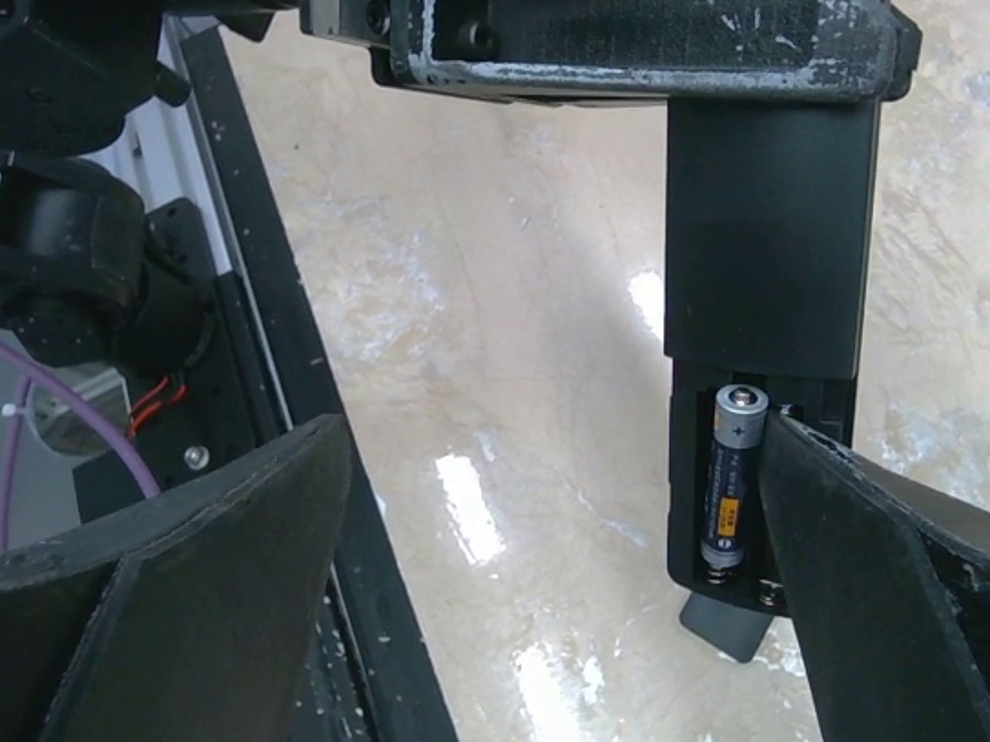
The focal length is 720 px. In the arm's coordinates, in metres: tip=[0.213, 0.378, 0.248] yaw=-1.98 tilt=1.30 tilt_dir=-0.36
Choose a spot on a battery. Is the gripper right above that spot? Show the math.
Battery: pixel (735, 487)
Going straight down, the gripper lands at: (636, 562)
Offset right in the picture ≈ 0.037 m
Offset up in the picture ≈ -0.013 m, ignoring height (the point only appears above the landing spot because of the viewpoint)
Picture right, in the arm's axes = (cos(yaw), sin(yaw)) = (cos(-1.98), sin(-1.98)) = (-0.398, -0.917)
Picture up, in the arm's axes = (-sin(yaw), cos(yaw)) = (0.917, -0.398)
Move = offset right * picture right + offset up * picture up = 0.037 * (-0.398, -0.917) + (-0.013) * (0.917, -0.398) = (-0.027, -0.029) m
Target = tip + move = (0.213, 0.378) + (-0.027, -0.029) = (0.186, 0.349) m
Distance to move = sqrt((-0.027)^2 + (-0.029)^2) = 0.040 m
Lined up (within 0.02 m)? 0.040 >= 0.02, so no
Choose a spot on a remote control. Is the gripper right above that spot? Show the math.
Remote control: pixel (768, 257)
Going straight down, the gripper lands at: (636, 562)
Offset right in the picture ≈ 0.045 m
Offset up in the picture ≈ 0.024 m
Picture right, in the arm's axes = (cos(yaw), sin(yaw)) = (cos(-1.98), sin(-1.98)) = (-0.398, -0.917)
Picture up, in the arm's axes = (-sin(yaw), cos(yaw)) = (0.917, -0.398)
Move = offset right * picture right + offset up * picture up = 0.045 * (-0.398, -0.917) + 0.024 * (0.917, -0.398) = (0.004, -0.051) m
Target = tip + move = (0.213, 0.378) + (0.004, -0.051) = (0.217, 0.327) m
Distance to move = sqrt(0.004^2 + (-0.051)^2) = 0.051 m
Lined up (within 0.02 m)? 0.051 >= 0.02, so no
